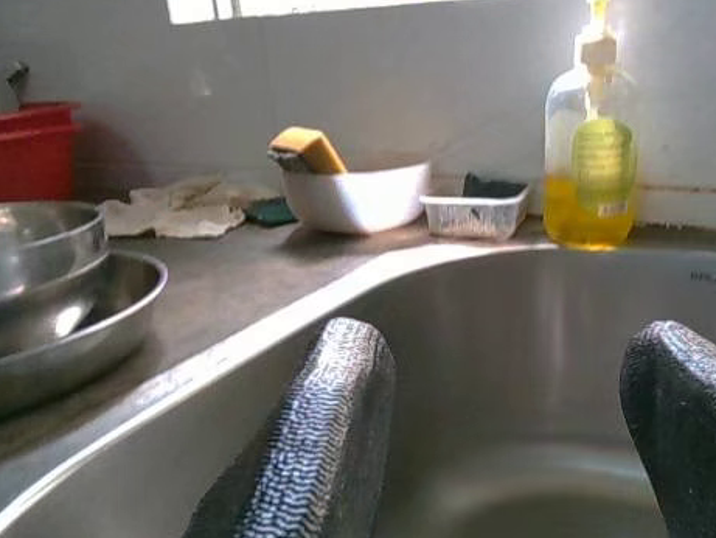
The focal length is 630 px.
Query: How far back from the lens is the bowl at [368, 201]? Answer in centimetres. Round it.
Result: around 50 centimetres
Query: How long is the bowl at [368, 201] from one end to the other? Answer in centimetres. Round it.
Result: around 11 centimetres
